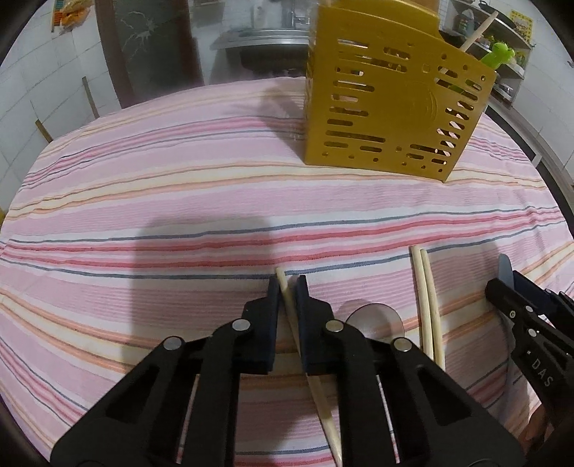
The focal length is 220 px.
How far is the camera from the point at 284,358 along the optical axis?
4.01 inches

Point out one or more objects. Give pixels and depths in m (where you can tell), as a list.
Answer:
- metal spoon (375,316): 0.106 m
- dark door (150,47)
- single wooden chopstick (319,395): 0.090 m
- tablecloth (179,200): 0.154 m

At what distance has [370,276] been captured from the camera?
4.94 inches

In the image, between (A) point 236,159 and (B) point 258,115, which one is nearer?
(A) point 236,159

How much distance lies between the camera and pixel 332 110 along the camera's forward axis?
0.139m

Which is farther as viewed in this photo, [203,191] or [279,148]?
[279,148]

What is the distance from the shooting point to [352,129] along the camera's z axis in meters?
0.151

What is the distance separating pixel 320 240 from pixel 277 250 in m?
0.028

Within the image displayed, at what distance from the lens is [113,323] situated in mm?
101

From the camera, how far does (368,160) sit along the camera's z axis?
17.4cm

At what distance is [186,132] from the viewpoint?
0.202 m

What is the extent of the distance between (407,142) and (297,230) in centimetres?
11.8

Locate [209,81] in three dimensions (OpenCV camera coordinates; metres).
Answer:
(-0.501, -0.955, 1.143)

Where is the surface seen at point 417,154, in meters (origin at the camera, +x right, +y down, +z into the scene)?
(0.114, -0.065, 0.162)

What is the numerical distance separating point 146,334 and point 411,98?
0.235 metres

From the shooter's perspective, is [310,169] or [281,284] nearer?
[281,284]

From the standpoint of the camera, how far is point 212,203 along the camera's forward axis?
0.501 ft

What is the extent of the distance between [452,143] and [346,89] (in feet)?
0.375
